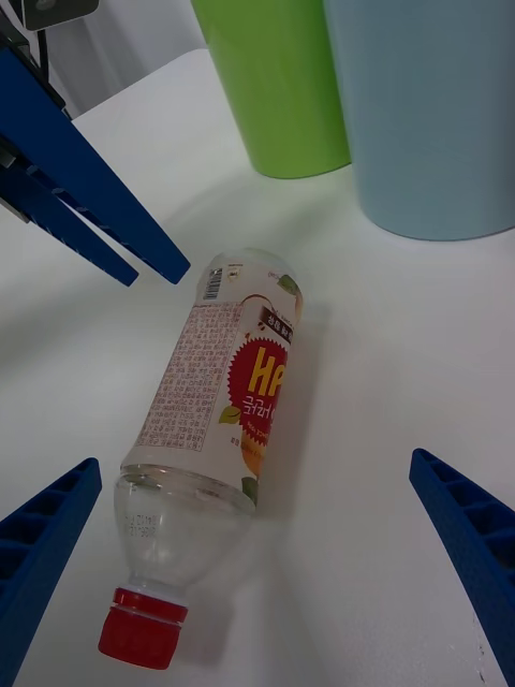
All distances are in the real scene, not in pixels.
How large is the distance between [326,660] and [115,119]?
785 millimetres

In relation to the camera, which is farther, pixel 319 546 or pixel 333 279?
pixel 333 279

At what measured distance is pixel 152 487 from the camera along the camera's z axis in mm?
180

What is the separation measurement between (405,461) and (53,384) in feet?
0.893

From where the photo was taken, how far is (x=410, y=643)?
6.73 inches

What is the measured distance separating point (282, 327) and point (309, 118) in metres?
0.224

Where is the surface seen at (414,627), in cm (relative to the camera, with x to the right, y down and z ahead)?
(6.7, 11.7, 17.4)

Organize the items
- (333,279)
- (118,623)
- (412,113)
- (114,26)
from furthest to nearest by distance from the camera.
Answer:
(114,26) → (333,279) → (412,113) → (118,623)

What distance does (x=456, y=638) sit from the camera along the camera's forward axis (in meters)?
0.167

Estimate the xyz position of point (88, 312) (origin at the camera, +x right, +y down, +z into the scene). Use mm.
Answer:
(-150, -31, 386)

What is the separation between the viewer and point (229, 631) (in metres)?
0.194

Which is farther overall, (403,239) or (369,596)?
(403,239)

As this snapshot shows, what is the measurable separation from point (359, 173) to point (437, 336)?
0.143m

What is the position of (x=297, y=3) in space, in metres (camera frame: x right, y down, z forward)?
(0.032, -0.246, 0.298)

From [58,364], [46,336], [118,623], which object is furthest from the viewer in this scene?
[46,336]

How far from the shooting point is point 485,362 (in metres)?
0.234

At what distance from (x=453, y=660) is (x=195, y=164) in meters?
0.499

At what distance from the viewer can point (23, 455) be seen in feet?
0.997

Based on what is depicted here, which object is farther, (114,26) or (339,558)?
(114,26)

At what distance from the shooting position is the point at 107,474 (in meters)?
0.270

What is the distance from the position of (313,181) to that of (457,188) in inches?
6.31

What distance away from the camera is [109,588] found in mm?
225

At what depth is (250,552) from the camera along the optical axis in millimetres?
213
